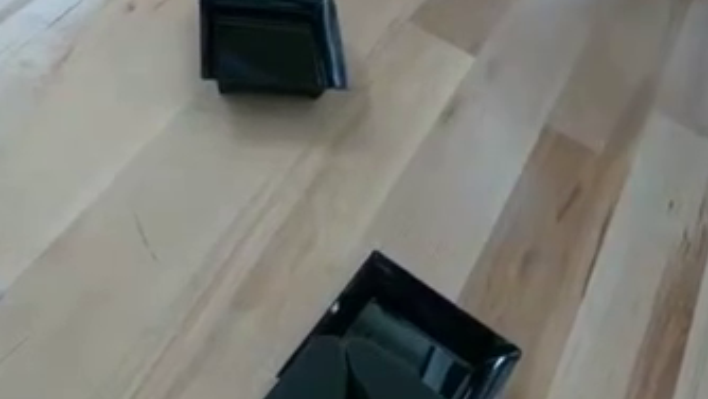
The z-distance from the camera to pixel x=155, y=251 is 0.24 m.
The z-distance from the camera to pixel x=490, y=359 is 0.24 m.
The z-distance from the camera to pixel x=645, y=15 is 0.41 m.
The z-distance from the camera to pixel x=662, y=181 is 0.33 m.
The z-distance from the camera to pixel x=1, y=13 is 0.29 m.
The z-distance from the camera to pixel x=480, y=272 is 0.28 m.
